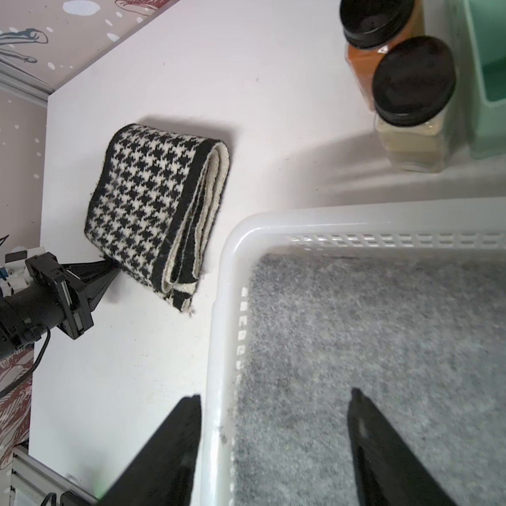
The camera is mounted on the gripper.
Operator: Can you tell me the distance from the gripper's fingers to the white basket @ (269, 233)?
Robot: 119 mm.
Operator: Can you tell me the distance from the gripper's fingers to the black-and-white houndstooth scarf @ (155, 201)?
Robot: 318 mm.
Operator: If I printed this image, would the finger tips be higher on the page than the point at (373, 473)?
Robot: Yes.
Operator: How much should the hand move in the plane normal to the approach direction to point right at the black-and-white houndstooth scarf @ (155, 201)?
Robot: 147 mm to the left and 25 mm down.
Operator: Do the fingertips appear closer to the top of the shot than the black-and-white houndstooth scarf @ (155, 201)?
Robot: No.
